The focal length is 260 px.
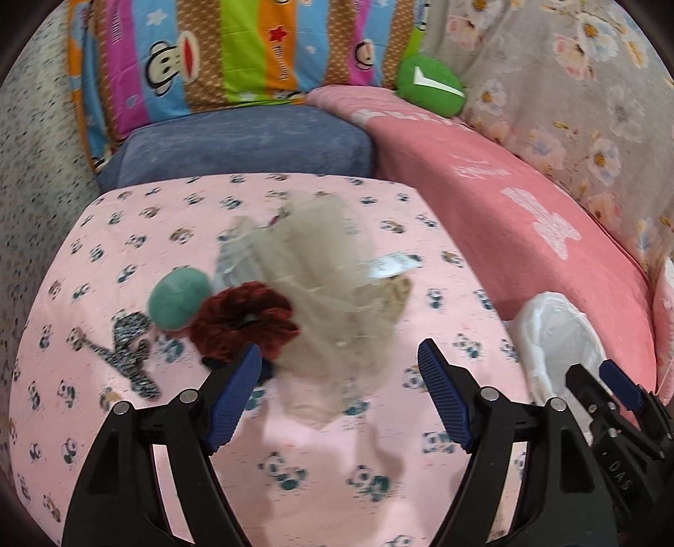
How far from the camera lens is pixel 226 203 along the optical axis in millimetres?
357

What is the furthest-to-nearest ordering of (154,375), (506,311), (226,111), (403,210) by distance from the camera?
1. (226,111)
2. (506,311)
3. (403,210)
4. (154,375)

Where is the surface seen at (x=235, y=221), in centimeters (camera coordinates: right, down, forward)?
(-14.0, -7.1, 33.1)

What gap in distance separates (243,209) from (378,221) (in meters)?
0.20

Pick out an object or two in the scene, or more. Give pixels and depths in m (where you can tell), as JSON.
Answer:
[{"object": "bin", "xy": [556, 337], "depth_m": 0.350}, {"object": "dark red scrunchie", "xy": [244, 320], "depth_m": 0.190}, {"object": "speckled hair tie", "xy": [127, 349]}, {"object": "teal ball", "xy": [179, 299], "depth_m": 0.204}, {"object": "pink panda-print table", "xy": [295, 463], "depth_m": 0.163}]

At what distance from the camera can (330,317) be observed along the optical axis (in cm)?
19.6

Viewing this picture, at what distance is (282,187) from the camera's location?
1.327 ft

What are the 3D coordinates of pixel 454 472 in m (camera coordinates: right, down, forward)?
(0.107, 0.182, 0.167)

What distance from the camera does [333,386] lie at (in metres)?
0.21

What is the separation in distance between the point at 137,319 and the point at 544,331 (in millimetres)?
595

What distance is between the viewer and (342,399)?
0.680 ft

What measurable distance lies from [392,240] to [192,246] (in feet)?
0.89

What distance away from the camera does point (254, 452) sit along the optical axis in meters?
0.16

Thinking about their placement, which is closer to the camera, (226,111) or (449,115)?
(226,111)

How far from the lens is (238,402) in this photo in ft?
0.27

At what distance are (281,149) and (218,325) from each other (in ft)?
1.76

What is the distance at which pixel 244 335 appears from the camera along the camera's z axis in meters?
0.17
